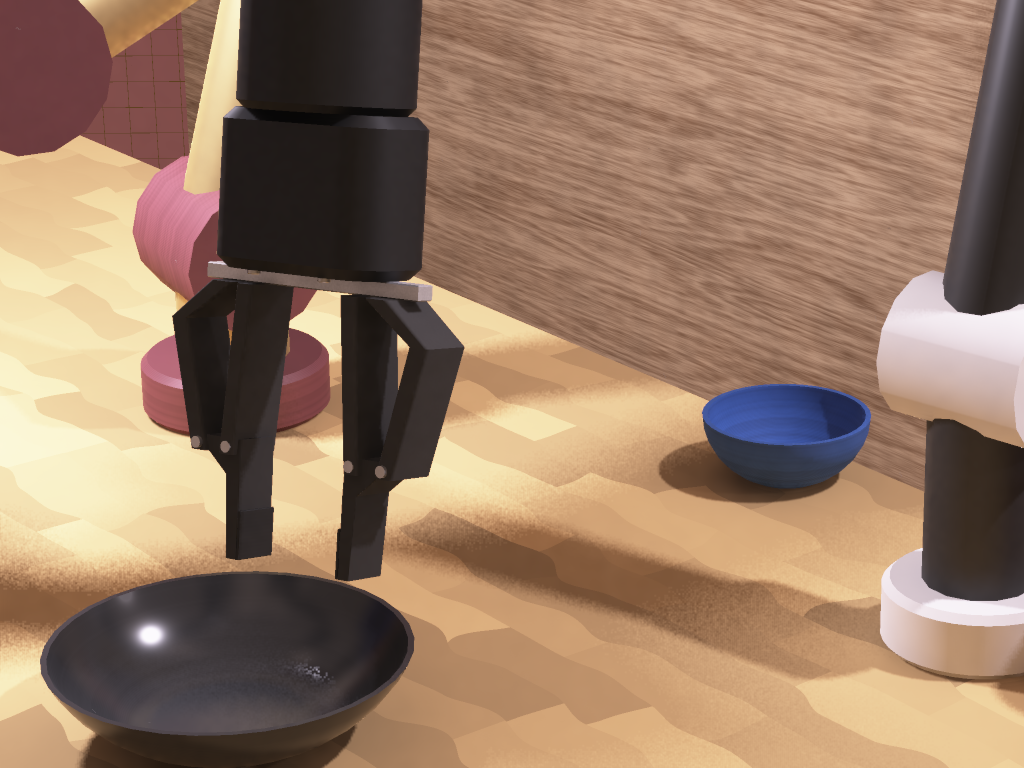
How much distance separates the camera from the bowl at (786, 419)?
(A) 5.08 metres (B) 1.73 metres (C) 2.97 metres (D) 1.01 metres
B
what depth is pixel (999, 60) at
(A) 1.40 metres (B) 2.64 metres
A
Estimate how far pixel (275, 714) lies from pixel (254, 97) in the physical scene.
(A) 0.44 metres (B) 0.23 metres
A
